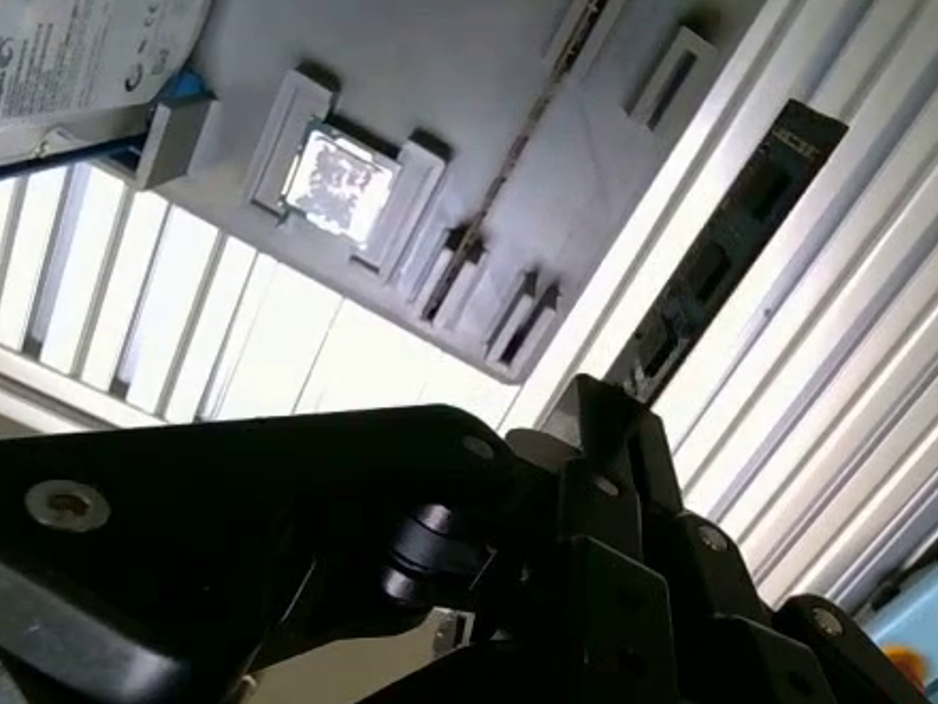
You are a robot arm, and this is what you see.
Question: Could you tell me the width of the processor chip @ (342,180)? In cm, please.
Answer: 3.7 centimetres

